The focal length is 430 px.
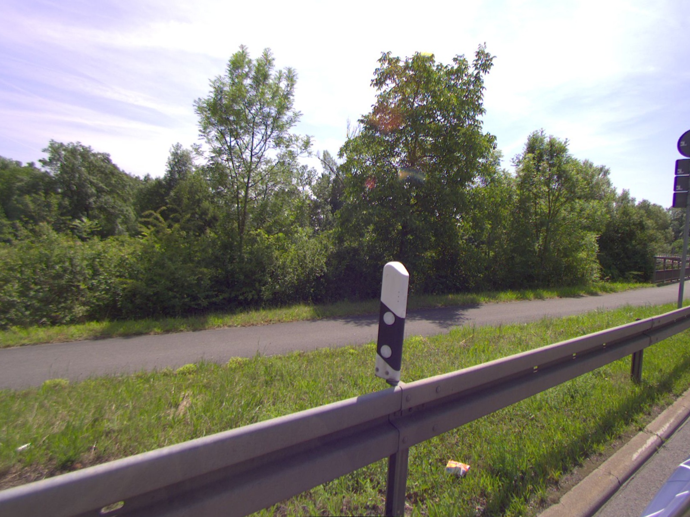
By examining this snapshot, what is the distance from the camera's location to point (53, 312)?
28.4ft

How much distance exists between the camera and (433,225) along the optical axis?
38.1ft

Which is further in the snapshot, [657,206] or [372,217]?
[657,206]

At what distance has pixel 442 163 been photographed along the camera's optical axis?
12705 millimetres

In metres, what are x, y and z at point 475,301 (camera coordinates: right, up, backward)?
(3.46, -1.11, -11.30)

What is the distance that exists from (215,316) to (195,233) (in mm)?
3381

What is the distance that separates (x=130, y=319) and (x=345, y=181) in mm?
5822

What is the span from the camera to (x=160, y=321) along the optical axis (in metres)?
8.12

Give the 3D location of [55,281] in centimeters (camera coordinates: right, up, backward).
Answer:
(-569, -44, -850)

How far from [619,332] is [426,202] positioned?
19.4 ft

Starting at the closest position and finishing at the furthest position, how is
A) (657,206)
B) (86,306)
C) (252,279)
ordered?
1. (86,306)
2. (252,279)
3. (657,206)

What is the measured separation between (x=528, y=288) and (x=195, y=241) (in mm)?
10624

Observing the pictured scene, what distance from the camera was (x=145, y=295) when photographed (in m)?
8.89

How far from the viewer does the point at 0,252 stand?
8619 mm

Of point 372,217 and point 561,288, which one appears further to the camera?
point 561,288

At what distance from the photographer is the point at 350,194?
1161cm

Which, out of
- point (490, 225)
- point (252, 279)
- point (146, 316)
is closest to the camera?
point (146, 316)

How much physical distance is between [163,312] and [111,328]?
1.78 metres

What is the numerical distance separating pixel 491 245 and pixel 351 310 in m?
7.26

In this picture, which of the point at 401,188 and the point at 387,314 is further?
the point at 401,188

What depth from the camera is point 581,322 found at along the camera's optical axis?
27.1 feet

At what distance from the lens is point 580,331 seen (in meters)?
7.38

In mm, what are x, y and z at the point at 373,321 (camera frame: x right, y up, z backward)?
(573, -1218, -8598)
